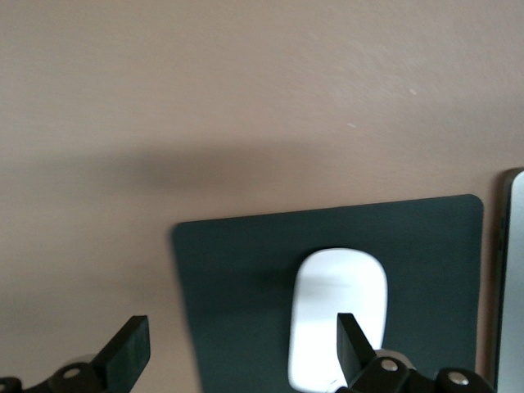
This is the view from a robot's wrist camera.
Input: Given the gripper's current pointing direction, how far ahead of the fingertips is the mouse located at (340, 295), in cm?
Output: 4.3
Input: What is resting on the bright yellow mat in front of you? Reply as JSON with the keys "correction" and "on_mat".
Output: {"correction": "The mat is dark green, not bright yellow", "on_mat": "a white computer mouse"}
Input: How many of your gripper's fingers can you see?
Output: Two
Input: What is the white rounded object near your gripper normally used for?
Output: Moving a computer's cursor
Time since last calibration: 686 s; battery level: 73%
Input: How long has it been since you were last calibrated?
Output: 686 s
